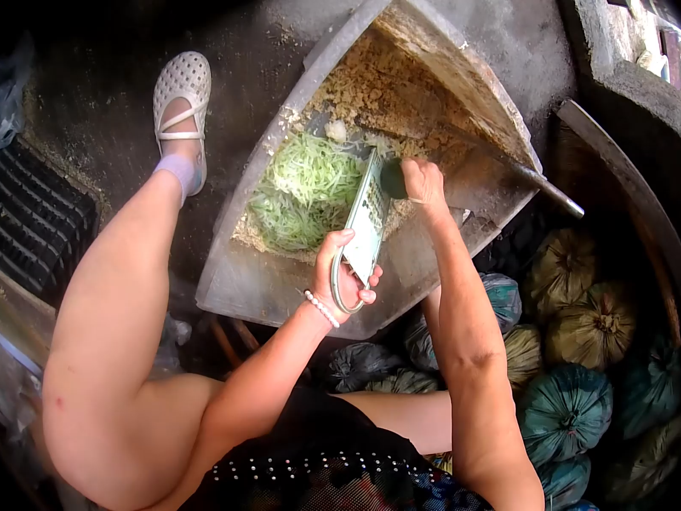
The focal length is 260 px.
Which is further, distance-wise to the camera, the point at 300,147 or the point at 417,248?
the point at 417,248

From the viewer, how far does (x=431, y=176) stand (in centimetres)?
33.4

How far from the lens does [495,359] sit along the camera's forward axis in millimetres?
243

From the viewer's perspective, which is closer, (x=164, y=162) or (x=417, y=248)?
(x=164, y=162)

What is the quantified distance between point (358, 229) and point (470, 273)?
157 mm

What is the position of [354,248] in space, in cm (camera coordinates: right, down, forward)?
(1.8, -0.9, 33.8)

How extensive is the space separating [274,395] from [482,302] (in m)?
0.269

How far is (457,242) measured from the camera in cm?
31.5

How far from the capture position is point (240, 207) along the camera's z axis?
0.258 meters

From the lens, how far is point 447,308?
30.7 centimetres

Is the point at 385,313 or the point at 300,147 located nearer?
the point at 300,147

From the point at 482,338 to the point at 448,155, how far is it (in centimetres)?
35.6

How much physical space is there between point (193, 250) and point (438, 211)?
489mm

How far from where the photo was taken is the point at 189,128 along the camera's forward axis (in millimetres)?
284

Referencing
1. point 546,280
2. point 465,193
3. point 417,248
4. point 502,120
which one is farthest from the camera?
point 546,280

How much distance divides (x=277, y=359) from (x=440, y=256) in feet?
0.789

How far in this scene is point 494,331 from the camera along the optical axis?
26.6 cm

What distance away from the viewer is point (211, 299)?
37.8 centimetres

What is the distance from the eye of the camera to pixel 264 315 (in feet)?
1.410

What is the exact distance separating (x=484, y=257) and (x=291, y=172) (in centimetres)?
64.2

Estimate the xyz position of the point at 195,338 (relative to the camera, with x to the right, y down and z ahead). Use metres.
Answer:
(-0.486, 0.279, 0.748)

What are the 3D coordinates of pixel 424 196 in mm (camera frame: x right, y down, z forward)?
(112, -79, 329)

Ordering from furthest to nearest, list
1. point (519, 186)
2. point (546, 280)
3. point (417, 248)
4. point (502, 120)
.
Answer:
point (546, 280)
point (417, 248)
point (519, 186)
point (502, 120)
